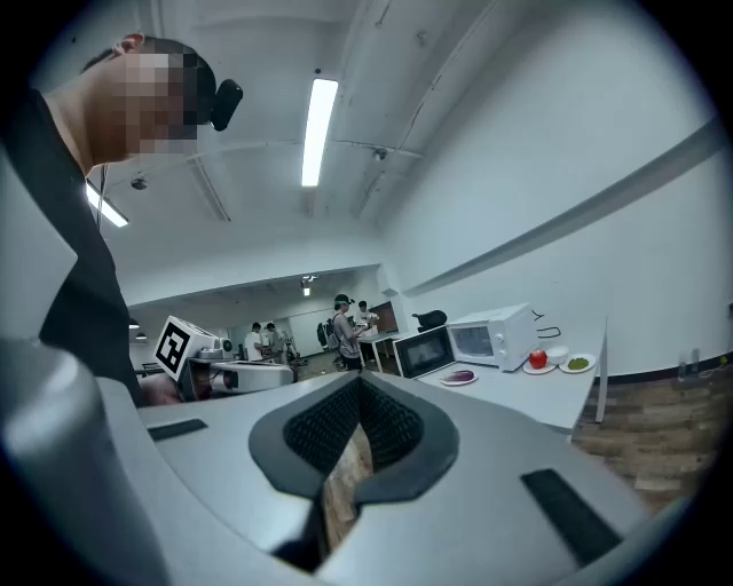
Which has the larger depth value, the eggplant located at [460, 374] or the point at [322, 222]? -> Probably the point at [322, 222].
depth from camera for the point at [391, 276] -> It's 3.40 metres away.
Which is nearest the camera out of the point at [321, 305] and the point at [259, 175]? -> The point at [259, 175] is nearer.
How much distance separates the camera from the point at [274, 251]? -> I'd estimate 2.86 metres.
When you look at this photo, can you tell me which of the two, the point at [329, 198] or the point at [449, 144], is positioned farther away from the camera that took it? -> The point at [329, 198] is the farther one.
